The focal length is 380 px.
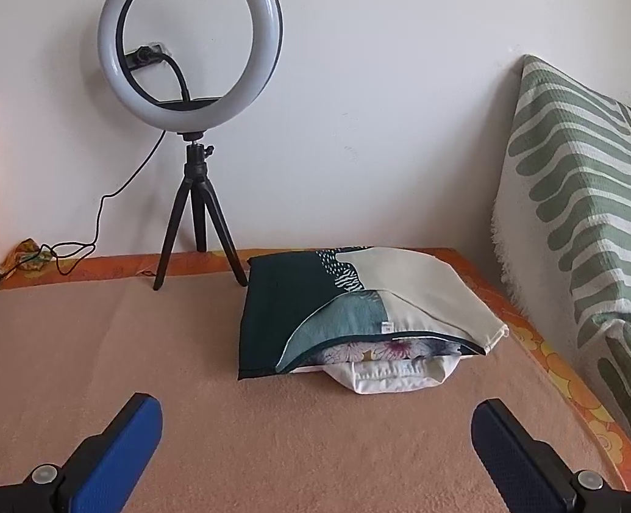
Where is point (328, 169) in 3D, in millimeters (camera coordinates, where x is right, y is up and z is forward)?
(22, 142, 603)

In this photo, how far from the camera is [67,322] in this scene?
0.411m

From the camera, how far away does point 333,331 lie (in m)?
0.370

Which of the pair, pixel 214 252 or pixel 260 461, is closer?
pixel 260 461

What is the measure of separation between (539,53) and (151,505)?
2.857ft

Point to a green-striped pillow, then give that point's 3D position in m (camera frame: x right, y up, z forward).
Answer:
(609, 204), at (0.473, 0.094, 0.464)

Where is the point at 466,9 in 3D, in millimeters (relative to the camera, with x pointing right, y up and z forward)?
(256, 428, 501)

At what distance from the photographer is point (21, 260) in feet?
1.688

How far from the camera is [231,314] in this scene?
0.450 meters

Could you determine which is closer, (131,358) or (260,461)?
(260,461)

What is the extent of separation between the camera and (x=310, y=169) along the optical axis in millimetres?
596

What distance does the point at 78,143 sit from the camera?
19.14 inches

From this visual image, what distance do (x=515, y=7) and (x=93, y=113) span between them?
0.742m

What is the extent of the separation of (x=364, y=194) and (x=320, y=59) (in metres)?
0.241

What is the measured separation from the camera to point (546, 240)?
0.535 meters

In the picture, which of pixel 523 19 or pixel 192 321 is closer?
pixel 192 321

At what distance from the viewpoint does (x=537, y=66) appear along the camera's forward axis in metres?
0.528

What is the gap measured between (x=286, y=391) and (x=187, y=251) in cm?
36.1
